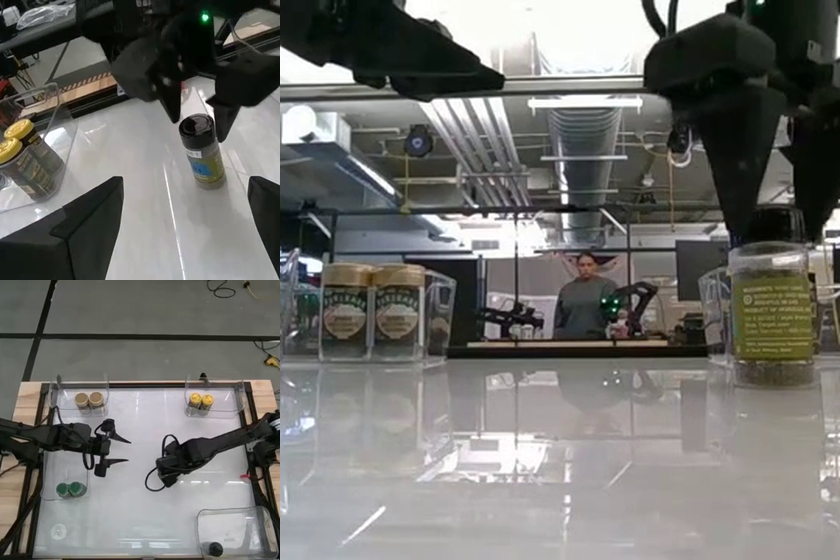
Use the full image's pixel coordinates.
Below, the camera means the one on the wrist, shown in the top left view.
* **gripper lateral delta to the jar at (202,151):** right by 35 mm
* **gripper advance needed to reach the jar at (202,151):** 183 mm
